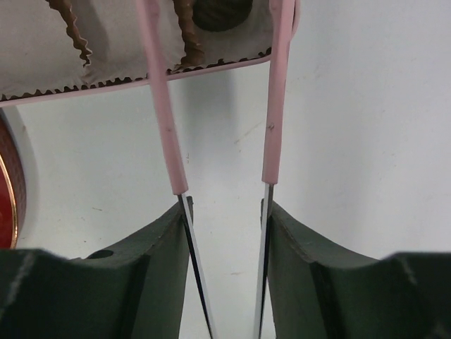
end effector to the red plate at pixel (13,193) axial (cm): 2.6
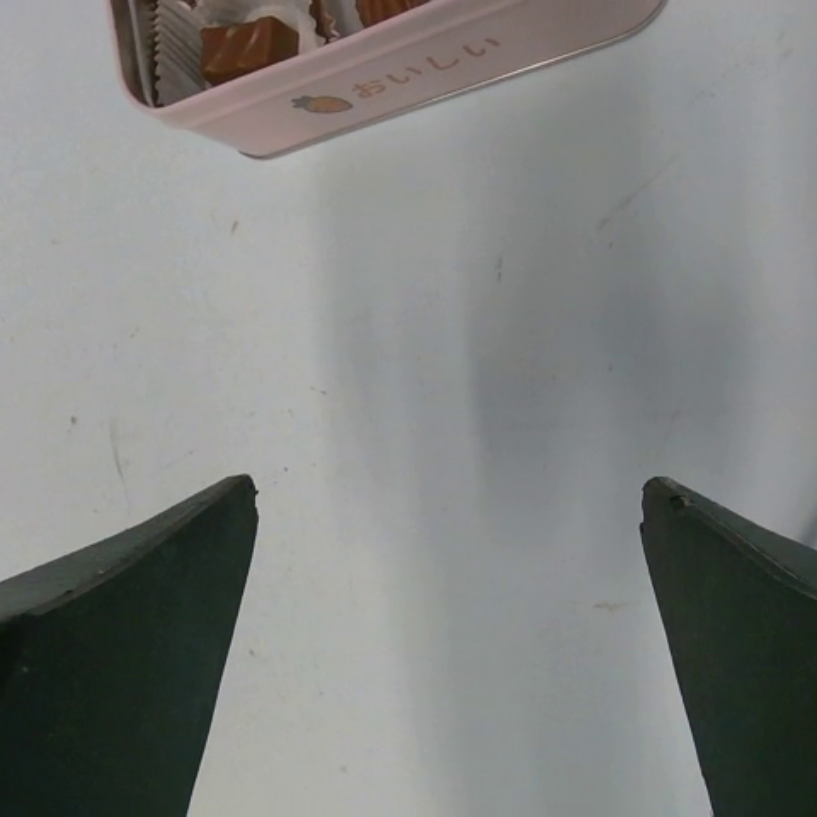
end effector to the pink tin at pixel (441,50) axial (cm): 13.9
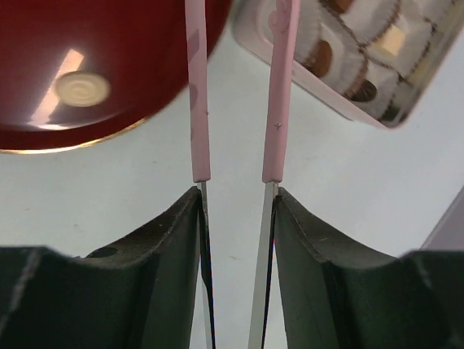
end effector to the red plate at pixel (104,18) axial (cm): 15.0
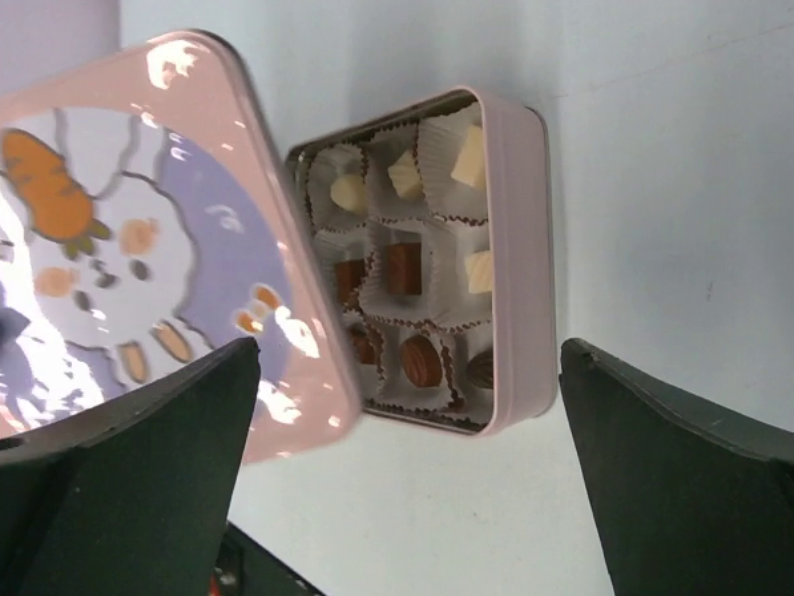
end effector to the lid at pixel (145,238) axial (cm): 7.3
